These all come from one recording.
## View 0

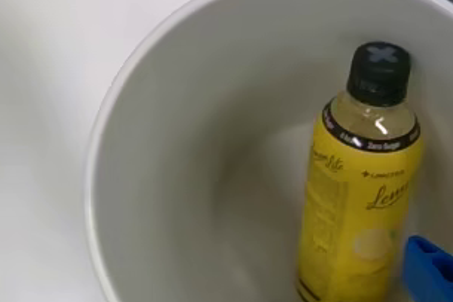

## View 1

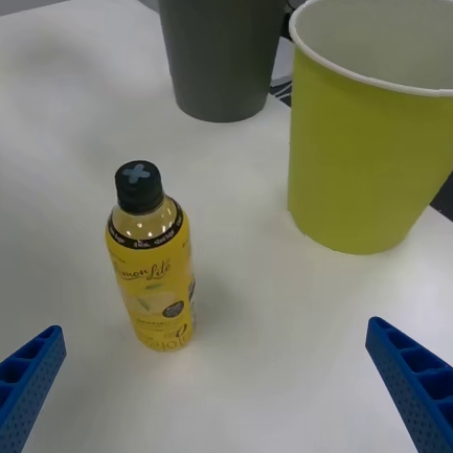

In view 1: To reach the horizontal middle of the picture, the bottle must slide right.
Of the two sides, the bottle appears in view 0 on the right.
